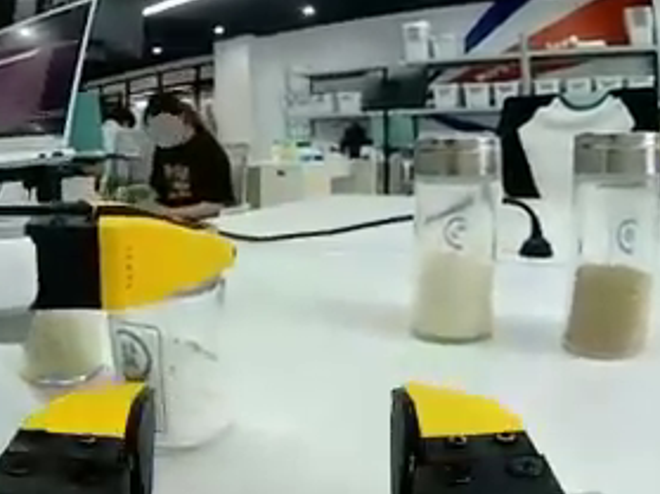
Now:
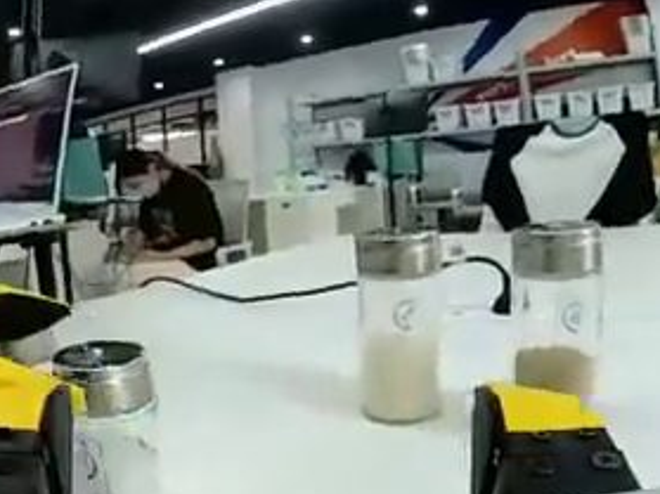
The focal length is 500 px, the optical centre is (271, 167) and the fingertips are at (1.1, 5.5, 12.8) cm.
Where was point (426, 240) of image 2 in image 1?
[489, 143]
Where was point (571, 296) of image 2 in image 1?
[627, 211]
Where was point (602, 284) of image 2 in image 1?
[658, 200]
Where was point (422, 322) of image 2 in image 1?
[472, 243]
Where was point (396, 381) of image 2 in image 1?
[450, 300]
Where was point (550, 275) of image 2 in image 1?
[612, 178]
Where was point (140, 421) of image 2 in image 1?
[199, 323]
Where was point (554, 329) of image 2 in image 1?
[607, 250]
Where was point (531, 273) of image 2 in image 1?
[594, 175]
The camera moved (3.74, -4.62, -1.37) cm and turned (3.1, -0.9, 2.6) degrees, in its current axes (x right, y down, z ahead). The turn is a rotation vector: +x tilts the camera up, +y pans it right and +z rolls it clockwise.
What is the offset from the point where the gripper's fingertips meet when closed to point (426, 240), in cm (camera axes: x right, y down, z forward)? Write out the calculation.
Match in image 1: (489, 143)
Lens distortion: too large to triangulate
Depth ~ 27.7 cm
Right of the camera ~ 9.0 cm
Down from the camera ~ 4.3 cm
Offset = (right, down, depth) - fingertips = (9.0, 4.3, 27.7) - (1.1, 5.5, 12.8) = (7.9, -1.2, 14.9) cm
Is that point where the fingertips would close? no
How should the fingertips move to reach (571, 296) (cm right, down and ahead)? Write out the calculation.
Match in image 1: (627, 211)
Lens distortion: too large to triangulate
Depth ~ 21.9 cm
Right of the camera ~ 15.6 cm
Down from the camera ~ 6.7 cm
Offset = (right, down, depth) - fingertips = (15.6, 6.7, 21.9) - (1.1, 5.5, 12.8) = (14.5, 1.2, 9.1) cm
Is that point where the fingertips would close? no
